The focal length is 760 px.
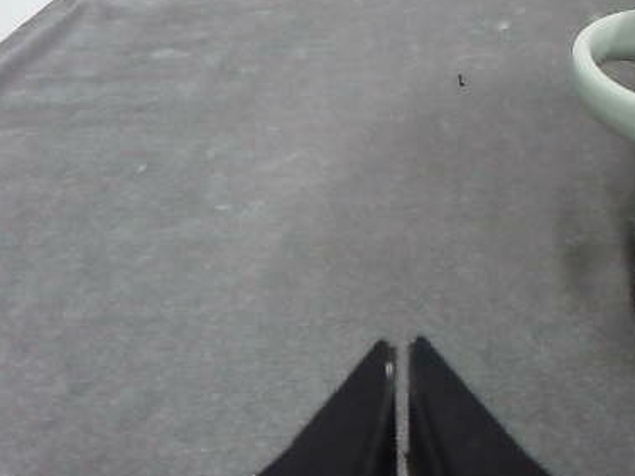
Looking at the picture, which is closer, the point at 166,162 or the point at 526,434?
the point at 526,434

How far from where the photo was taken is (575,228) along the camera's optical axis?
0.333 m

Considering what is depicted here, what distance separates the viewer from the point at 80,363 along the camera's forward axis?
0.316m

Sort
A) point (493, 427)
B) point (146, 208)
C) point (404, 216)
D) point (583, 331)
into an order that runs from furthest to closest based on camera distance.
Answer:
point (146, 208) → point (404, 216) → point (583, 331) → point (493, 427)

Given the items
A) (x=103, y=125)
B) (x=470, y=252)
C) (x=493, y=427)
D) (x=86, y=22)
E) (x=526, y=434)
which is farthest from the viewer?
(x=86, y=22)

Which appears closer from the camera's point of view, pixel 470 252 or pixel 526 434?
pixel 526 434

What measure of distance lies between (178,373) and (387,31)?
0.326 meters

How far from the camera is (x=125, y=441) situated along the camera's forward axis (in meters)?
0.282

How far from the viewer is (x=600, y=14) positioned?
51.5 cm

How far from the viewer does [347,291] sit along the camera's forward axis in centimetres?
32.5

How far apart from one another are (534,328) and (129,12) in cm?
47.9

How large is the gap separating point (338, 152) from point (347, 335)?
138mm

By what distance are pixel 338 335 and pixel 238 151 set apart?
0.160 metres

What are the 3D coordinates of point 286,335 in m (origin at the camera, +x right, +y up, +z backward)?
(-0.012, -0.038, -0.310)

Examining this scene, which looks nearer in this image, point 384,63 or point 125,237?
point 125,237

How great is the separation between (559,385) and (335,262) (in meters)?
0.114

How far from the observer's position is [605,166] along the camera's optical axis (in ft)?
1.204

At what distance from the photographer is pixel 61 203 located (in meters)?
0.412

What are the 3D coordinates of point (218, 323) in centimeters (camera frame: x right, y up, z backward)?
(-3.9, -3.4, -32.2)

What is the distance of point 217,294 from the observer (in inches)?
13.23

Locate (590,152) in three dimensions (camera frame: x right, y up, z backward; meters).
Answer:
(0.139, 0.043, -0.379)

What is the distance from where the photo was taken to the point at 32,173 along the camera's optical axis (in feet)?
1.447

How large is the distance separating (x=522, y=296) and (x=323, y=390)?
88 millimetres
